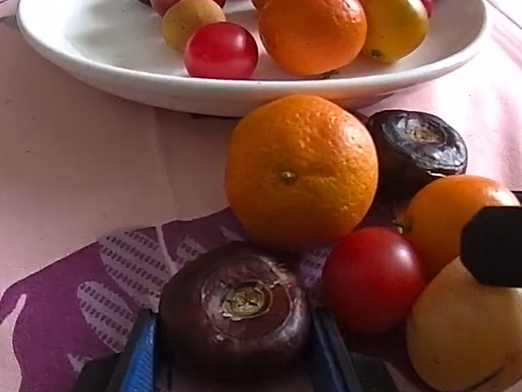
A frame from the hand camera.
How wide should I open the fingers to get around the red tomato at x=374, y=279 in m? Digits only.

0.029

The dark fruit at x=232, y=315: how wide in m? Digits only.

0.039

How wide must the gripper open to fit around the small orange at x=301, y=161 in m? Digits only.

0.044

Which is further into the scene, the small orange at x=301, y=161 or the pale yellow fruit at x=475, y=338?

small orange

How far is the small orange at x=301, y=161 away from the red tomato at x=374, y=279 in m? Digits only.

0.037

